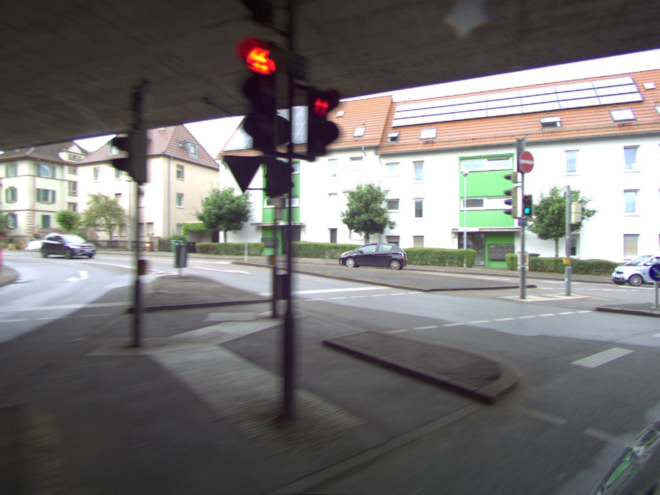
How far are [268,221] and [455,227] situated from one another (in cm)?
1537

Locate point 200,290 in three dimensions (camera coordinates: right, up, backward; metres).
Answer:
(-3.27, -1.03, -10.19)

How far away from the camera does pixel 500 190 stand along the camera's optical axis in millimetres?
29285

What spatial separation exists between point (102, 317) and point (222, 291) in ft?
10.2

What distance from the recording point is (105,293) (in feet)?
33.9

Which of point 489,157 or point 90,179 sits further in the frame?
point 90,179

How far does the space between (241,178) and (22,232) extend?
5251 centimetres

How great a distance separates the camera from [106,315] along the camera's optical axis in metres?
7.48

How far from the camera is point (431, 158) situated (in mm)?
30798

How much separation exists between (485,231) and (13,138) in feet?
90.2

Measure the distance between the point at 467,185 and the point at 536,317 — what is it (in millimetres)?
20008

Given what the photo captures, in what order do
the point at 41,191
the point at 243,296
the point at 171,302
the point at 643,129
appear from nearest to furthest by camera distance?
the point at 171,302, the point at 243,296, the point at 643,129, the point at 41,191

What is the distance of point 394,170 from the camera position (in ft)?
105

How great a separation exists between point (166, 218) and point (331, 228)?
17.4 metres

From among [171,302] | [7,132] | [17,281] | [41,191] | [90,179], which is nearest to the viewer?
[171,302]

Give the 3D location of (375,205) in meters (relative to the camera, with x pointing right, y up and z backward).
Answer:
(3.12, 2.83, -28.81)

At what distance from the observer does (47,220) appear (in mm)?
48789

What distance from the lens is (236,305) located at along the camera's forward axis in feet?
28.3

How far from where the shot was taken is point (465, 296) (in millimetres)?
11020

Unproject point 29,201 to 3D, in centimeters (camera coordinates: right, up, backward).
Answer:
(-3552, 525, -4685)

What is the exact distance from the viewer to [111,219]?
3749 centimetres

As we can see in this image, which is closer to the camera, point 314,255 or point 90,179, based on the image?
point 314,255

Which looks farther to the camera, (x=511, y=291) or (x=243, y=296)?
(x=511, y=291)
